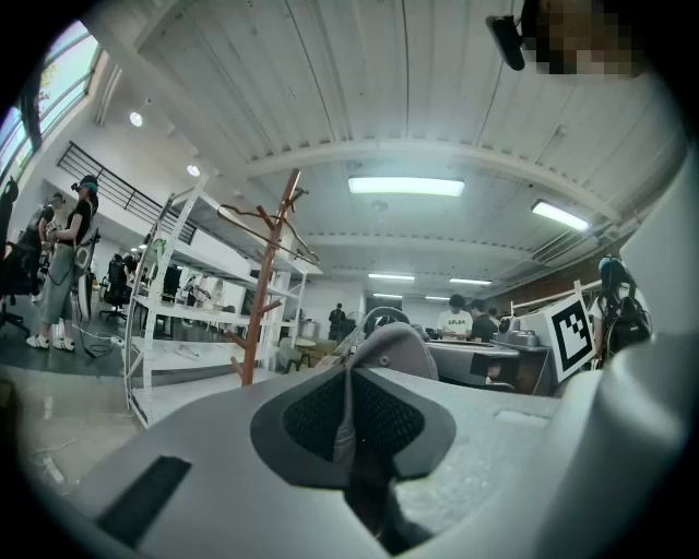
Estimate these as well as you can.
Input: How far from the camera would you say point column 481, row 221 is?
Output: 2.26 m
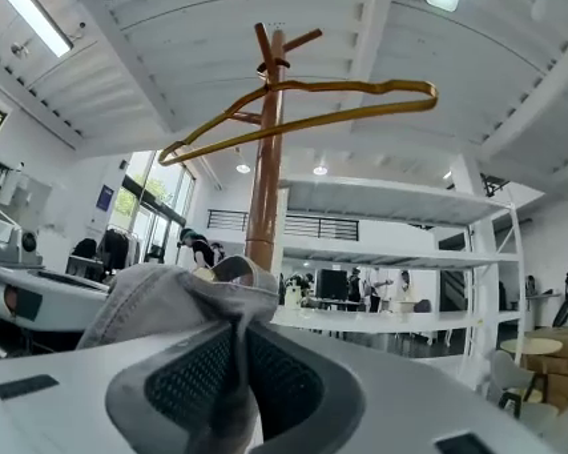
Input: How far from the camera would you say the pole at column 265, row 171 is?
Output: 0.24 m
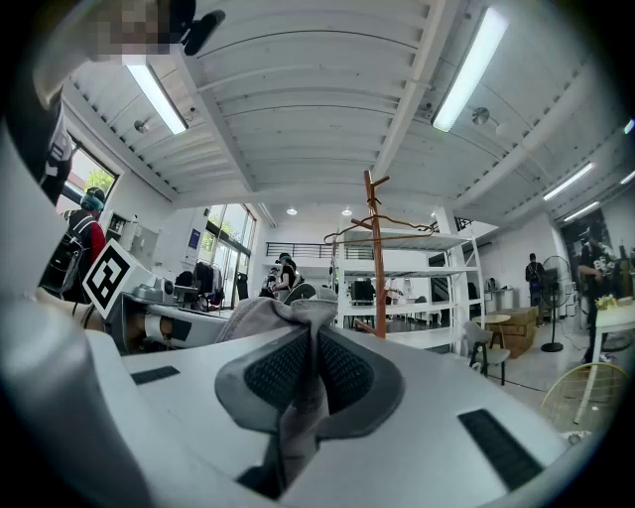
Input: How far from the camera would you say the coat rack at column 377, row 255 is?
Output: 0.53 m
